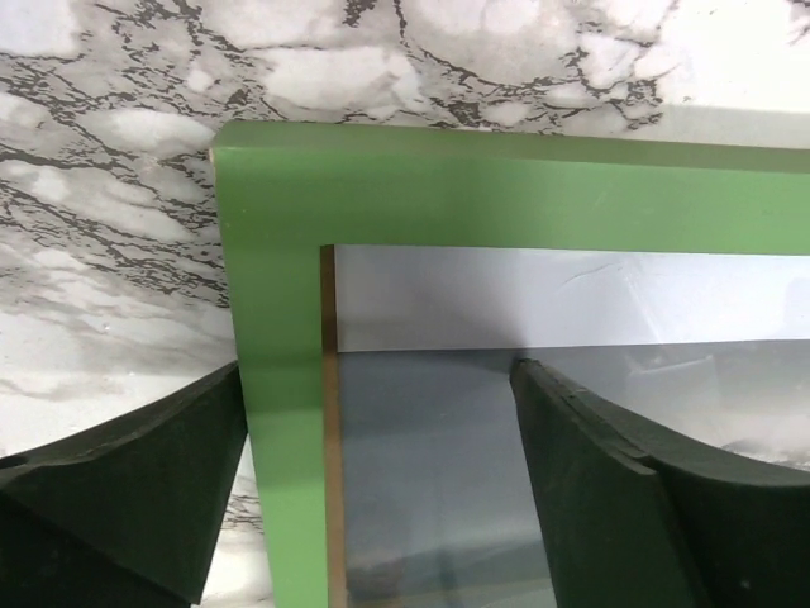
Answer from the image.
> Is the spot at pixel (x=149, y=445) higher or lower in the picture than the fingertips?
lower
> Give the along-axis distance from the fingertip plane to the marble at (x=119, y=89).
1.9 cm
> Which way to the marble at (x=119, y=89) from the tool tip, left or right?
left
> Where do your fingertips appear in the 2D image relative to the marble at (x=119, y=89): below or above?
below
